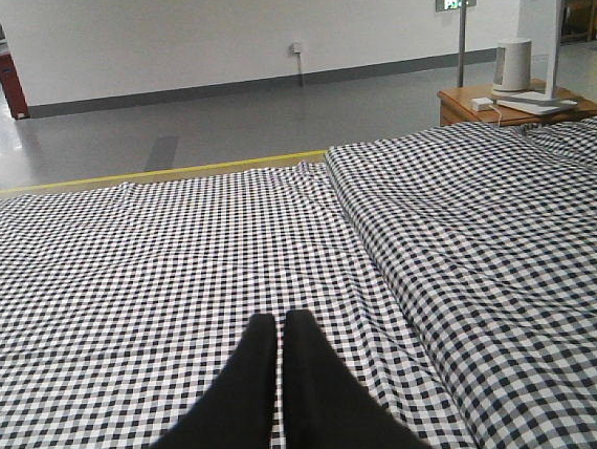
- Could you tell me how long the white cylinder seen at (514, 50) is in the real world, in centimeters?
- 18.0 centimeters.
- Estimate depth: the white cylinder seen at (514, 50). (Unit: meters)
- 1.795 meters.
